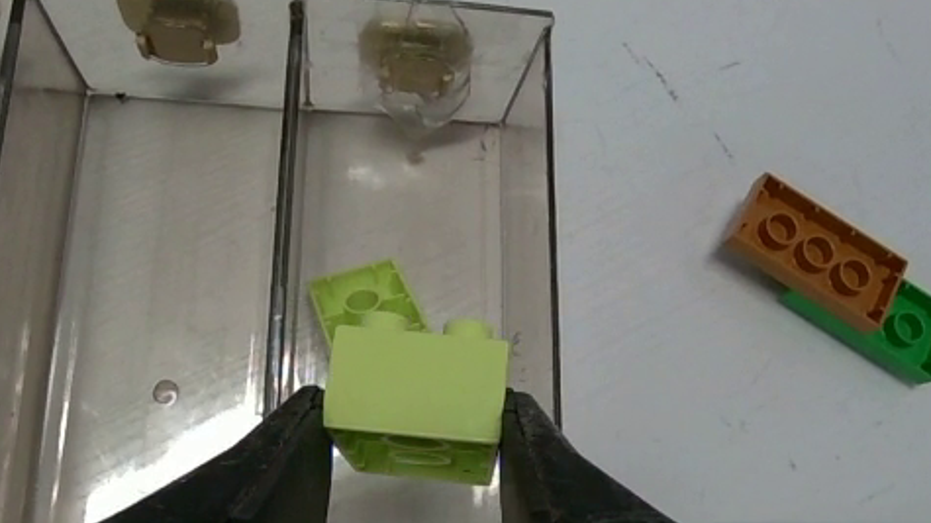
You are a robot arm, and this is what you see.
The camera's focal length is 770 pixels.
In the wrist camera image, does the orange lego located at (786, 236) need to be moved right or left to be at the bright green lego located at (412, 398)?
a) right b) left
b)
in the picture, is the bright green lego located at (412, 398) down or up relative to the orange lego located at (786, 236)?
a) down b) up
a)
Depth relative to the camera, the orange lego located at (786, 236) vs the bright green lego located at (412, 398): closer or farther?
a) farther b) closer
a)
